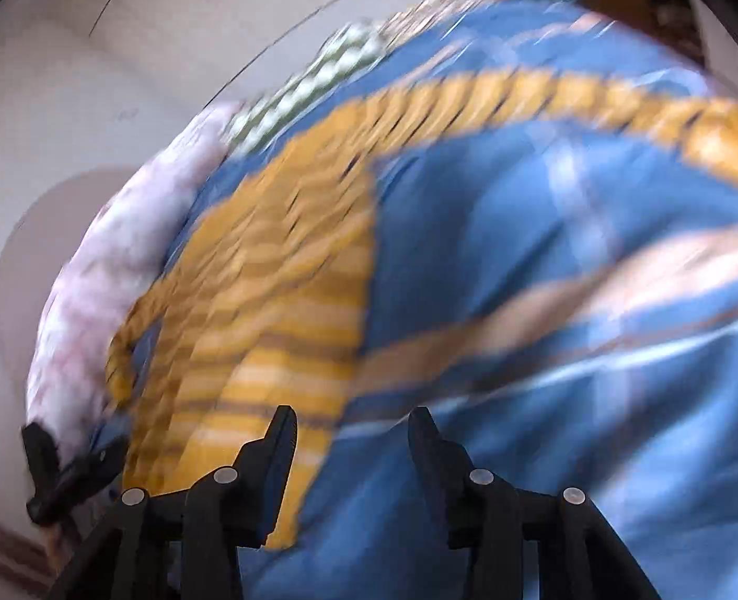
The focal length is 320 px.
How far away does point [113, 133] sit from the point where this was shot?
Approx. 133.9 cm.
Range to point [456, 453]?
Approx. 8.5 cm.
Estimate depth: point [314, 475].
Approx. 15.5 cm.
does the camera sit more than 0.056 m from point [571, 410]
Yes.
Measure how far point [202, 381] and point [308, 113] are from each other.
Approx. 54.6 cm.
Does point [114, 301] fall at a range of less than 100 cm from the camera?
Yes.
